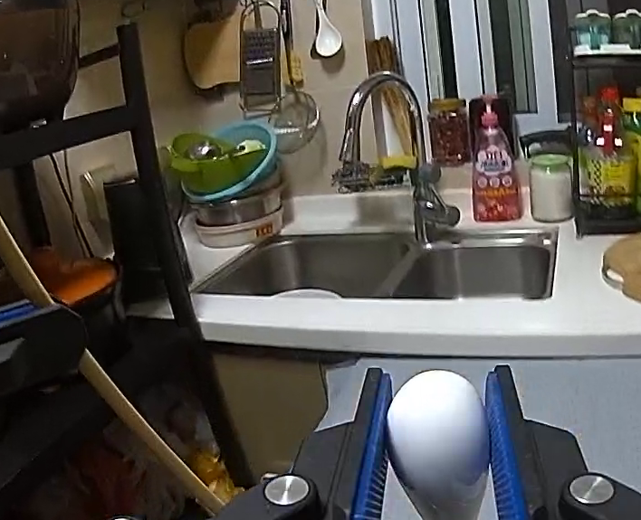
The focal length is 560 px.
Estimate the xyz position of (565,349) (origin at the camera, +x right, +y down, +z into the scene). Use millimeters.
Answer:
(325, 123, 688)

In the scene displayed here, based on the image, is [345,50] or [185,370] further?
[345,50]

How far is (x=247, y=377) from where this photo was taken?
95.8 centimetres

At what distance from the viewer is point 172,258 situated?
0.882 metres

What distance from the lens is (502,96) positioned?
1141mm

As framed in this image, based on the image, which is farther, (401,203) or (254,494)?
(401,203)

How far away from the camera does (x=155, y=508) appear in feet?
3.058

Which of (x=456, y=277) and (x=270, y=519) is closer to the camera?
(x=270, y=519)

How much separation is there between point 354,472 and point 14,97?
0.755 m

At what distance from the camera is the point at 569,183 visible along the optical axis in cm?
108.9

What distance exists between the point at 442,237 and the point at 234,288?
0.462 meters

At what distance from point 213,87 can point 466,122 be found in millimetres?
678

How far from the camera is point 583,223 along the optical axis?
40.06 inches

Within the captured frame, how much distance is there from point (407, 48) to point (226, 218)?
0.615 m

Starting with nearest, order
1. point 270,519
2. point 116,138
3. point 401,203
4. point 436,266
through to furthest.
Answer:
1. point 270,519
2. point 436,266
3. point 116,138
4. point 401,203

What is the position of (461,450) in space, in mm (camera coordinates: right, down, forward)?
(27, 38, 103)

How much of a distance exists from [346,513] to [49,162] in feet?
3.582

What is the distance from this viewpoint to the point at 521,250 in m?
1.078

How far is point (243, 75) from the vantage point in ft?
4.533

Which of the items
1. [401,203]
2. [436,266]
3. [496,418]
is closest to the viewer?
[496,418]

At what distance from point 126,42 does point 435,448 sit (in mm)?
823

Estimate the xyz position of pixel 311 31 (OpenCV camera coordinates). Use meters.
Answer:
(-0.038, -0.554, 1.277)

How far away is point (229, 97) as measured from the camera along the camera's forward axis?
4.729 feet
